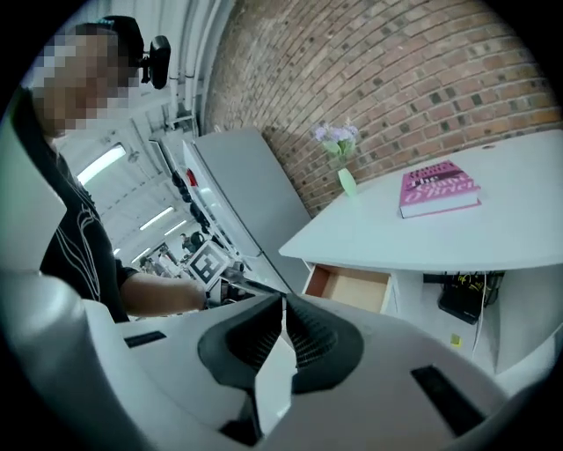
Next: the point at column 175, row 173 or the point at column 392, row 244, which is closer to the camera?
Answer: point at column 392, row 244
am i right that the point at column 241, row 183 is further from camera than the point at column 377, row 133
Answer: yes
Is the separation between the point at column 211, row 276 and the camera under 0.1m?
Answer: no
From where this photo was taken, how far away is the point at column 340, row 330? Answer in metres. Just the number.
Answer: 0.054
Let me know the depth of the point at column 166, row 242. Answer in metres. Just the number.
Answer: 4.472
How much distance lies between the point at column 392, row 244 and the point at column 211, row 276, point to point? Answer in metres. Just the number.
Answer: 0.324
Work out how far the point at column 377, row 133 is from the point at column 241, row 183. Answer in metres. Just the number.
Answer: 0.839
